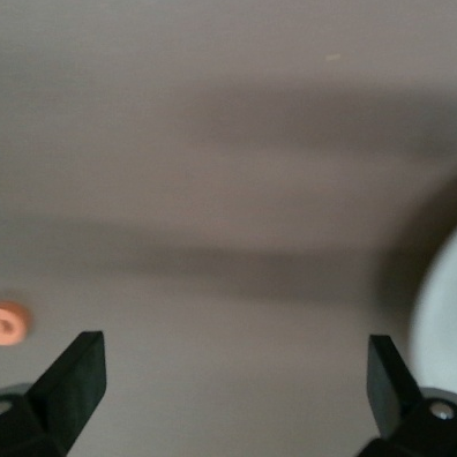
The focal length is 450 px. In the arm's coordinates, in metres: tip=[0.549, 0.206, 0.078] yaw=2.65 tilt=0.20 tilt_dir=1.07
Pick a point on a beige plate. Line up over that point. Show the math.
Beige plate: pixel (451, 330)
Spot straight below the gripper: (247, 243)
Error right in the picture ≈ 0.115 m
Error up in the picture ≈ -0.053 m
Picture right, in the arm's axes = (cos(yaw), sin(yaw)) = (cos(2.65), sin(2.65)) = (-0.882, 0.472)
Picture up, in the arm's axes = (-sin(yaw), cos(yaw)) = (-0.472, -0.882)
Move = error right × picture right + error up × picture up = 0.115 × (-0.882, 0.472) + (-0.053) × (-0.472, -0.882) = (-0.076, 0.101) m
Goal = tip + move = (0.549, 0.206) + (-0.076, 0.101) = (0.473, 0.307) m
Distance to move = √((-0.076)² + 0.101²) = 0.126 m
Already lined up (within 0.02 m)? 0.126 ≥ 0.02, so no
